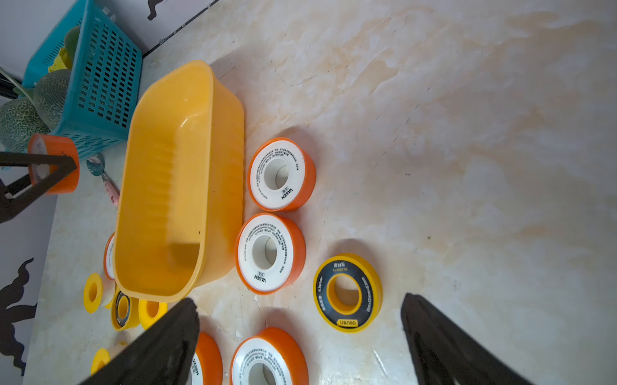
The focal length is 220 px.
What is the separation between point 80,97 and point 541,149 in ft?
1.880

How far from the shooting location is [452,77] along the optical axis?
185 mm

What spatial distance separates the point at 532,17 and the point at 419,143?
11.8 centimetres

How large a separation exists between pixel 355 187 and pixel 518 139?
0.122 meters

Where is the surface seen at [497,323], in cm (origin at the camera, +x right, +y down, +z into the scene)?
(13.2, 8.7, 14.6)

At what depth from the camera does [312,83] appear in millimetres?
253

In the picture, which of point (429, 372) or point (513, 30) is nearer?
point (429, 372)

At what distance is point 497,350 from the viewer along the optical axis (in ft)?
0.471

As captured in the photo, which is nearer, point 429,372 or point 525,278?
point 429,372

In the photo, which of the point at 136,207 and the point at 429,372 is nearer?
the point at 429,372

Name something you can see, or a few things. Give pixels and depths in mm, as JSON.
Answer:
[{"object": "black-and-yellow roll", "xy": [370, 289], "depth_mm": 171}]

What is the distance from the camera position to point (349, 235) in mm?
202

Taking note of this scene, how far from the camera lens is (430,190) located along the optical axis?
17.8cm

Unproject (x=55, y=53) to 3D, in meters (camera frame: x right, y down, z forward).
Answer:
(-0.551, -0.276, 0.482)

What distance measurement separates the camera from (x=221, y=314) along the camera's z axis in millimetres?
254

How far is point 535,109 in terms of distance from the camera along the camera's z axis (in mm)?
156

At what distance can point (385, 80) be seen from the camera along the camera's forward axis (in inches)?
8.37

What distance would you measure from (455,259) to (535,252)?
0.045m
